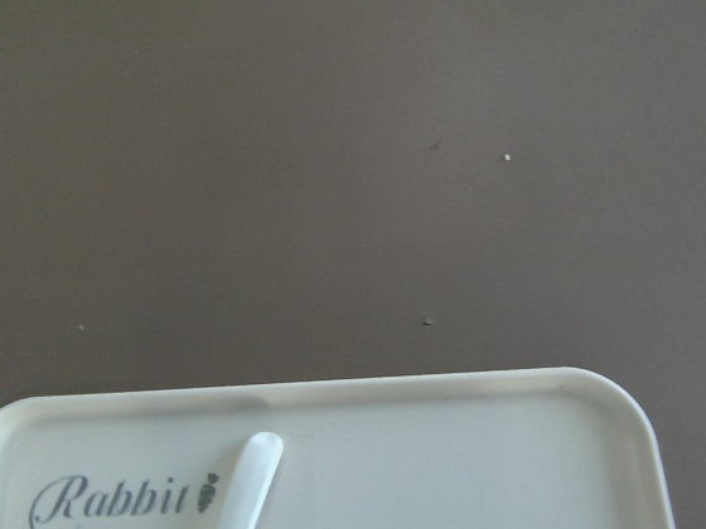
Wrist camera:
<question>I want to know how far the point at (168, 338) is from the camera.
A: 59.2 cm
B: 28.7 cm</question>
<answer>B: 28.7 cm</answer>
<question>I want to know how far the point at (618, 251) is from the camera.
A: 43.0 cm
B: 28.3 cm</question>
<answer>B: 28.3 cm</answer>
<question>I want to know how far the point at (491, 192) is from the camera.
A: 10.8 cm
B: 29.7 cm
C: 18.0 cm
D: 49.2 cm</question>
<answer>B: 29.7 cm</answer>
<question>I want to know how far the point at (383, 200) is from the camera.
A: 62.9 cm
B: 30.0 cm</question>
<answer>B: 30.0 cm</answer>
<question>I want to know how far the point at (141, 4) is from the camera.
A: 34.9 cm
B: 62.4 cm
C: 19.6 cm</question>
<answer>A: 34.9 cm</answer>
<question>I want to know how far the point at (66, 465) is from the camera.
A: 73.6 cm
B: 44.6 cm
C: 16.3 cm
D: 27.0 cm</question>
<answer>D: 27.0 cm</answer>
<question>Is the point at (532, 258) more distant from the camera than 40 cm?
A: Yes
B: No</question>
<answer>B: No</answer>
